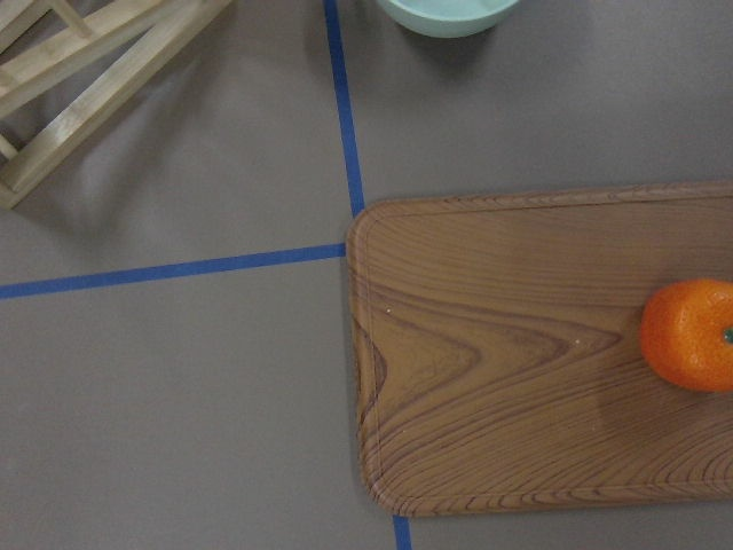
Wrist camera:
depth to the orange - 323 millimeters
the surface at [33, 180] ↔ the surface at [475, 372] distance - 339 millimeters
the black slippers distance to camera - not in the image
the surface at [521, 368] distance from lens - 358 millimeters
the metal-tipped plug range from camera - no metal-tipped plug visible
